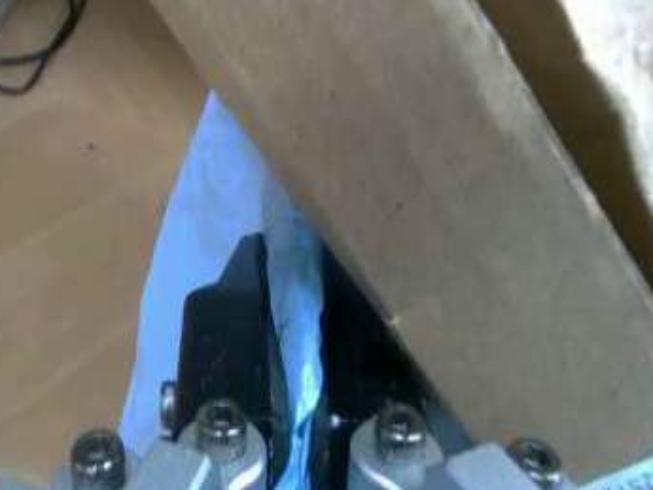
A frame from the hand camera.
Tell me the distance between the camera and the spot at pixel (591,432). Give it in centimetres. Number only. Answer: 11.8
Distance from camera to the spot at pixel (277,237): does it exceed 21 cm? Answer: No.
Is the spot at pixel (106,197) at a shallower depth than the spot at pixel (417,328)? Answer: No.
